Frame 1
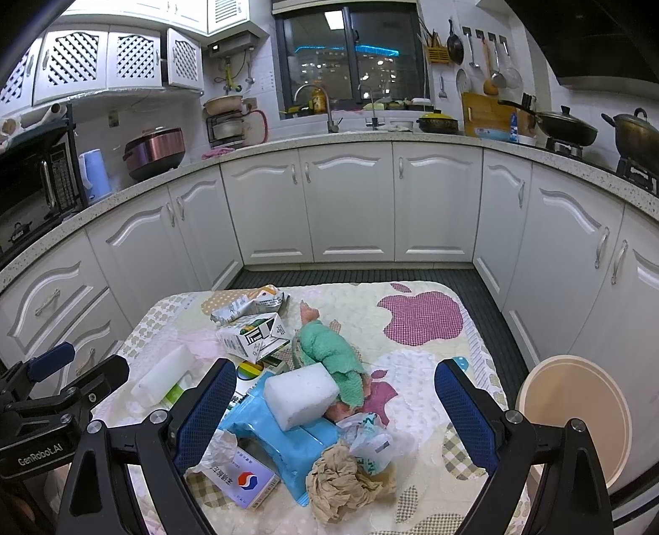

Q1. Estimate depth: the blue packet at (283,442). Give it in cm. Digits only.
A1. 17.8

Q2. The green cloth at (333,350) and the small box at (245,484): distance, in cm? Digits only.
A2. 16.6

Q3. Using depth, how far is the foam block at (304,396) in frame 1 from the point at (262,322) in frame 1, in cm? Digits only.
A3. 8.6

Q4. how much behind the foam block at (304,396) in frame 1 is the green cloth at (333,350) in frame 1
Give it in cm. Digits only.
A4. 7.4

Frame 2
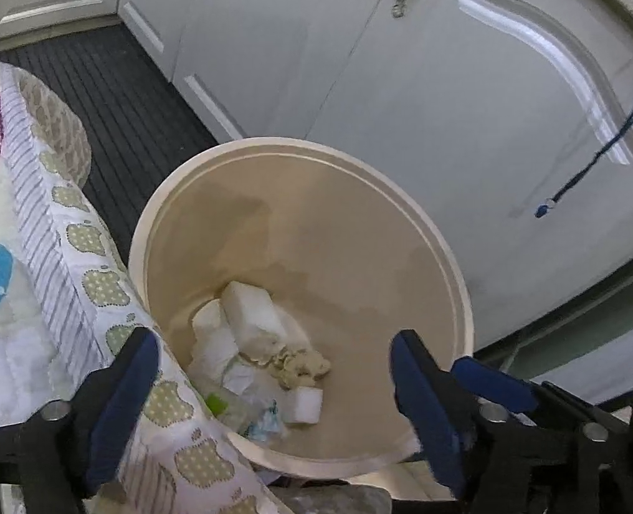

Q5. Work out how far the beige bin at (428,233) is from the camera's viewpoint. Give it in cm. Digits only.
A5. 34.2

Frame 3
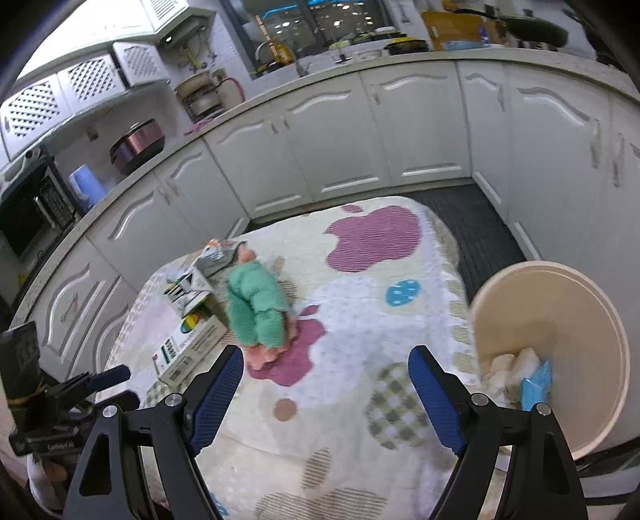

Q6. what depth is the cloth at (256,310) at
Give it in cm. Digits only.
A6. 23.8

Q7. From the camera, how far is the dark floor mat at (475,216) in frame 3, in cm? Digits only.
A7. 94.9

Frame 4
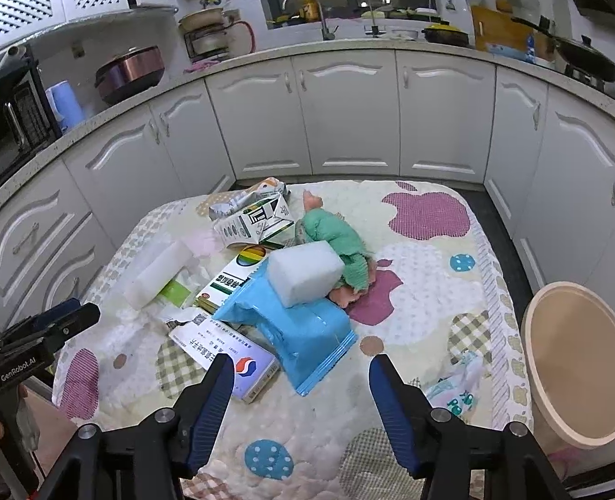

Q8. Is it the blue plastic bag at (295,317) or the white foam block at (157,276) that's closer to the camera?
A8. blue plastic bag

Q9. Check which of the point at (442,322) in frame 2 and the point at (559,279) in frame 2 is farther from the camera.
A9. point at (559,279) in frame 2

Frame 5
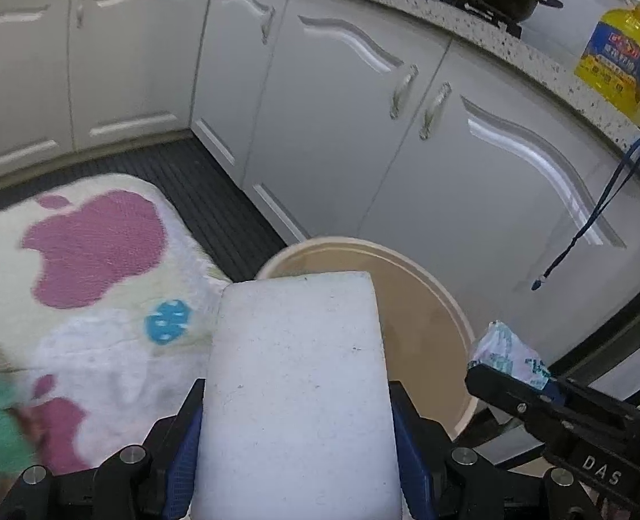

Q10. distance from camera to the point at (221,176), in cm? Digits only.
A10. 117.3

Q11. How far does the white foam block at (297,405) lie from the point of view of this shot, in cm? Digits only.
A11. 9.2

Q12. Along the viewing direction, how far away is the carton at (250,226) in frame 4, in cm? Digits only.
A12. 26.2

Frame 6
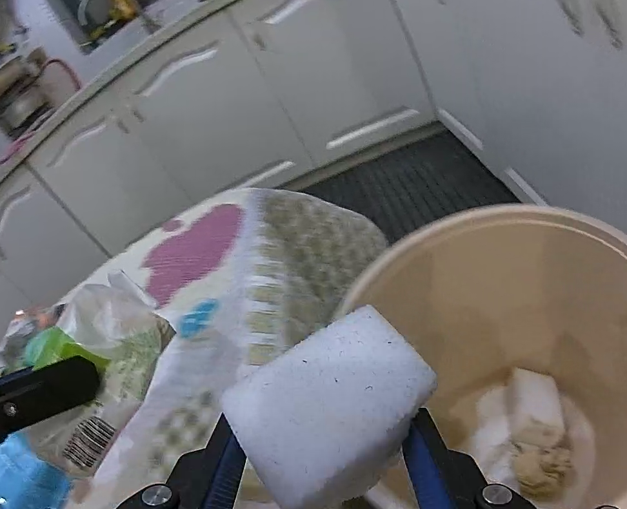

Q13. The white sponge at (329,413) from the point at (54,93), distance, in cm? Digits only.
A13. 208.9

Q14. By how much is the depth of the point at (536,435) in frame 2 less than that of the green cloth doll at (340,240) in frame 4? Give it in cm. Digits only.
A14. 21.8

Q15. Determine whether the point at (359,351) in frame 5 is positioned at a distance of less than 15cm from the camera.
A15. Yes

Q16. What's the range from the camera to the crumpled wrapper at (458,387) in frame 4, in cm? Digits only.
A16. 15.8

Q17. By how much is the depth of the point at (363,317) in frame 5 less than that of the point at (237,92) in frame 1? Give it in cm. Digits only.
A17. 139.4

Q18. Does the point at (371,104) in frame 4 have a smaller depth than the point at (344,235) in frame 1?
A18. Yes

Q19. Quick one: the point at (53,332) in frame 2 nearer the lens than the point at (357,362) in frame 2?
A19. Yes

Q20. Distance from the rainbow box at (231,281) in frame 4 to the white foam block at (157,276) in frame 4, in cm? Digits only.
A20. 8.8

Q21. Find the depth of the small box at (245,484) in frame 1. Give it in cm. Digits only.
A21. 15.4

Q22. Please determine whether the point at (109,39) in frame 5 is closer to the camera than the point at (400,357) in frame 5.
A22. No

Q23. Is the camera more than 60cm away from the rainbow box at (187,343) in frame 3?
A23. No

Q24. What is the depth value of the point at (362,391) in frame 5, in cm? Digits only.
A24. 9.3

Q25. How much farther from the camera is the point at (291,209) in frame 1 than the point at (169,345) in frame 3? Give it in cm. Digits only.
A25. 111.0

